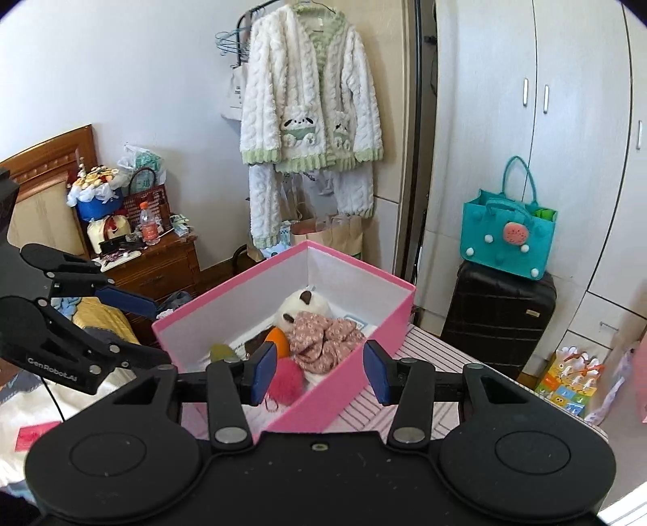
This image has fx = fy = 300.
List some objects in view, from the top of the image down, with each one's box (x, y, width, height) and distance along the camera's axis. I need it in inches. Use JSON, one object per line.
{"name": "white fluffy cardigan", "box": [240, 4, 143, 169], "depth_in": 35.6}
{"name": "teal felt handbag", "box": [460, 156, 98, 124], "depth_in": 30.8}
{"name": "blue basket", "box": [76, 189, 47, 33], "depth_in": 36.2}
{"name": "brown paper bag", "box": [290, 216, 73, 44], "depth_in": 50.9}
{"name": "wooden nightstand", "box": [106, 233, 94, 113], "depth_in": 43.4}
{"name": "pink storage box", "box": [152, 241, 263, 197], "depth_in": 17.7}
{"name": "black suitcase", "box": [441, 261, 116, 118], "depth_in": 33.5}
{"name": "white plush toy", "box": [274, 289, 58, 44], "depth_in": 16.9}
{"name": "pink scrunchie", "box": [287, 312, 77, 62], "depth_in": 14.7}
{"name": "pink fluffy pompom", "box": [267, 358, 37, 48], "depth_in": 13.9}

